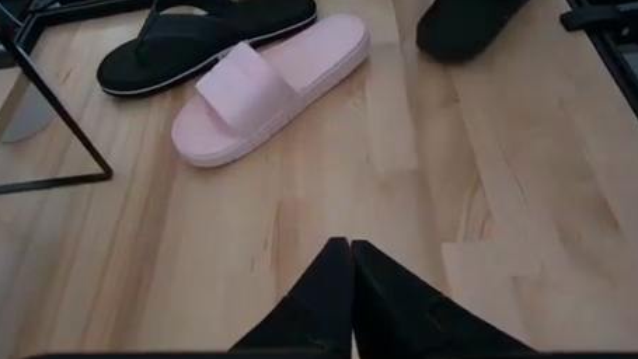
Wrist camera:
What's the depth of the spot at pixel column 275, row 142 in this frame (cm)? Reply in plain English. I'd say 47.8 cm.
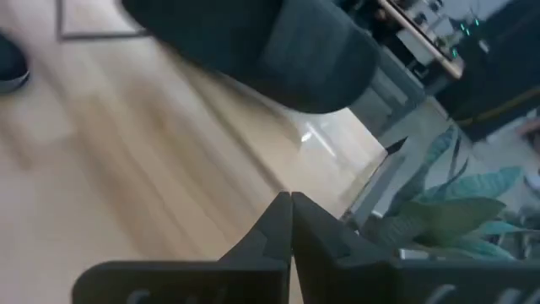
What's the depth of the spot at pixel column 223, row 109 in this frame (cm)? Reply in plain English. I'd say 46.2 cm.
